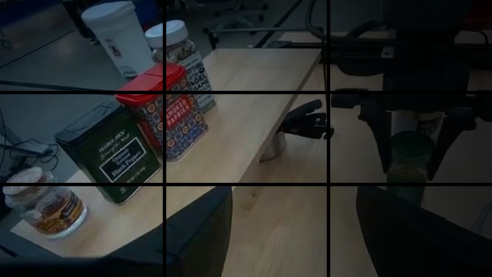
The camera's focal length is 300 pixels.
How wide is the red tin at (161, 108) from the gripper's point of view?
around 6.2 cm

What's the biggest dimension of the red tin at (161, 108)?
around 8.9 cm

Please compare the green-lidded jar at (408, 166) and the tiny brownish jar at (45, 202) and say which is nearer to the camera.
the tiny brownish jar

